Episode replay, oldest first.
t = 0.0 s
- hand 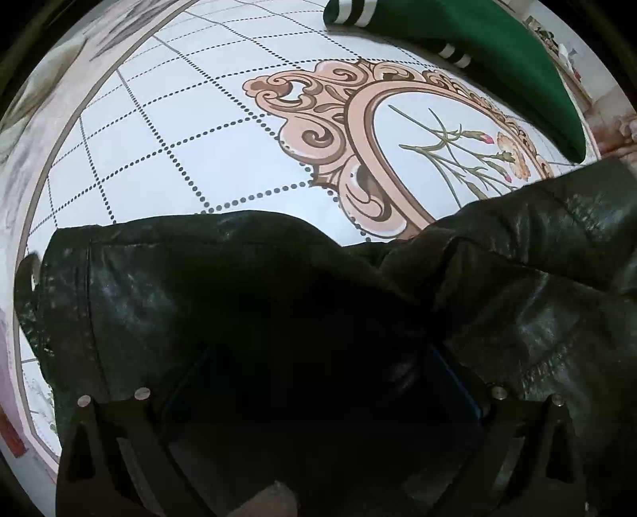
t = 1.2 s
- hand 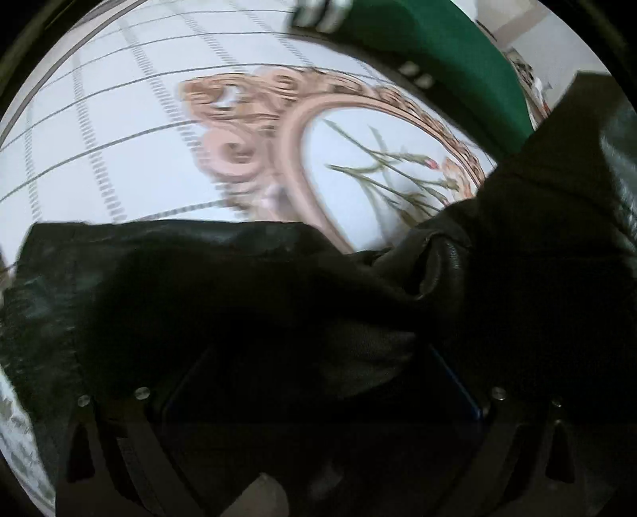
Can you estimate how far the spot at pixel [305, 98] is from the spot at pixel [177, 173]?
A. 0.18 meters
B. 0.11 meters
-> B
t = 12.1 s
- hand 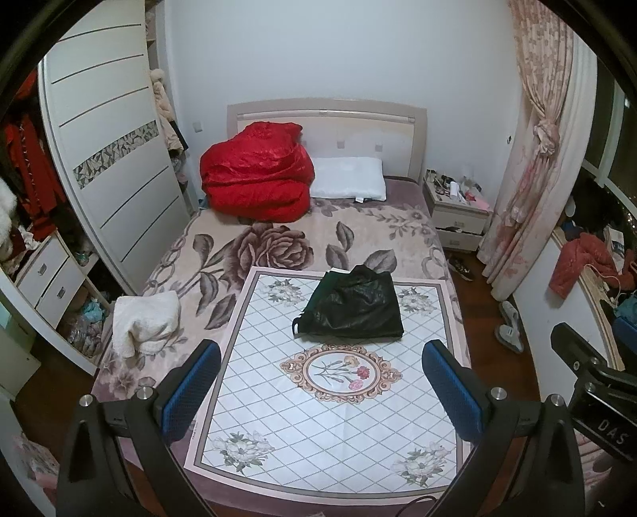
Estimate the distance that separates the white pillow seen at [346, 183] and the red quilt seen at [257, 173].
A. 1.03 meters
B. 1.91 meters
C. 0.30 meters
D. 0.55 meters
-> D
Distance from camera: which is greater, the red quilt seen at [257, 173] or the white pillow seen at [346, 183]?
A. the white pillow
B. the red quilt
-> A
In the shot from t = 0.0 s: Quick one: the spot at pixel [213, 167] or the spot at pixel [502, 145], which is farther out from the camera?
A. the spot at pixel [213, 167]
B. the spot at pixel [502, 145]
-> B
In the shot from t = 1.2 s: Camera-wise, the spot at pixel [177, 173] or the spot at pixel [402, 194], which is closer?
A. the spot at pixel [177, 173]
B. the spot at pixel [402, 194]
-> A
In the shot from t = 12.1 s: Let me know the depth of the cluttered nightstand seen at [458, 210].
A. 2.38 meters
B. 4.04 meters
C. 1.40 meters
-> C
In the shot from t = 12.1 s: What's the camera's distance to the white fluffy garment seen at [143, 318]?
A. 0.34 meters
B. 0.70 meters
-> B
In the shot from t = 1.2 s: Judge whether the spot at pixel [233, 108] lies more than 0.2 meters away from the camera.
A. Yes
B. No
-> B
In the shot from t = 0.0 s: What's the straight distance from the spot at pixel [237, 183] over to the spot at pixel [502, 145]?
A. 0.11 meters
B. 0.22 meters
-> B
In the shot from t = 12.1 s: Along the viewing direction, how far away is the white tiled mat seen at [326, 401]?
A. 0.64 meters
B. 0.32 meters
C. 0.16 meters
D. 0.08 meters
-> A
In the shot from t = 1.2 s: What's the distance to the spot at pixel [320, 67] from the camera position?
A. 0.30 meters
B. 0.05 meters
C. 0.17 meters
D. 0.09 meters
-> C
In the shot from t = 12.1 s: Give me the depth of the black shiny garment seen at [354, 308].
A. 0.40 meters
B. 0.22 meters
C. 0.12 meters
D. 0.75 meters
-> D
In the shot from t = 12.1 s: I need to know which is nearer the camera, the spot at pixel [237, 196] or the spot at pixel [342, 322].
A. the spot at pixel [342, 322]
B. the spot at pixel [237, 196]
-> A
